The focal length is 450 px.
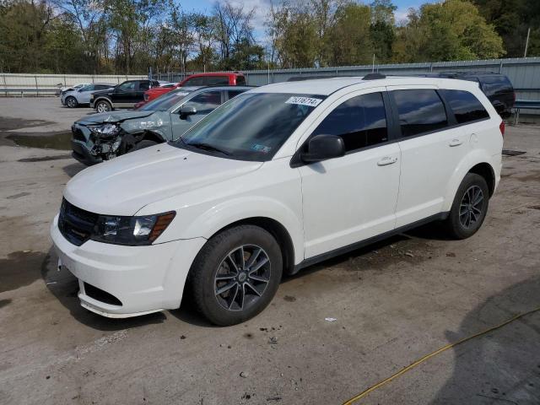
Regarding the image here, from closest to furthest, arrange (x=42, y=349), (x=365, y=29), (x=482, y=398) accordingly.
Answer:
(x=482, y=398)
(x=42, y=349)
(x=365, y=29)

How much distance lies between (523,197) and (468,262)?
315 cm

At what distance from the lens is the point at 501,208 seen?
21.2 feet

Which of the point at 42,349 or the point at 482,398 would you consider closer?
the point at 482,398

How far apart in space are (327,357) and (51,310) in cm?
231

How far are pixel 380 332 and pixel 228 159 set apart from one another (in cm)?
177

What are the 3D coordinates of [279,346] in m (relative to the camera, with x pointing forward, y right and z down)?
(3.19, 0.07, 1.02)

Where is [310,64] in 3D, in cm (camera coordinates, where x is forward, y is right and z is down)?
(5659, 504, -1735)

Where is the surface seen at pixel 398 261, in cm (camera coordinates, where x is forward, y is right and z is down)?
(467, 133, 61)

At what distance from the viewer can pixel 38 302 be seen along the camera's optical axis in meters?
3.87

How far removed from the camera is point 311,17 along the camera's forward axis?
5706cm

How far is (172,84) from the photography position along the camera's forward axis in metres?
21.5

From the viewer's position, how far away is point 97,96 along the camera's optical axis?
2316 centimetres

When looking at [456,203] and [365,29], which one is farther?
[365,29]

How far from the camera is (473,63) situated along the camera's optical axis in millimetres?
20875

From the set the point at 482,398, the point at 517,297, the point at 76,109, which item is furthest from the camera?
the point at 76,109

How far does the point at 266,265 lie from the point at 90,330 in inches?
55.7

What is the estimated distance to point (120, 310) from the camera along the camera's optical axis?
3.07m

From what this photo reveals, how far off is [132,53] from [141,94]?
41163mm

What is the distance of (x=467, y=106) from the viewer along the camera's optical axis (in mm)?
4996

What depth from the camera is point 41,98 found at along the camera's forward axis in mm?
39938

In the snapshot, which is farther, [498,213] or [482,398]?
[498,213]

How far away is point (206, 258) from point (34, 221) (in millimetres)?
3963
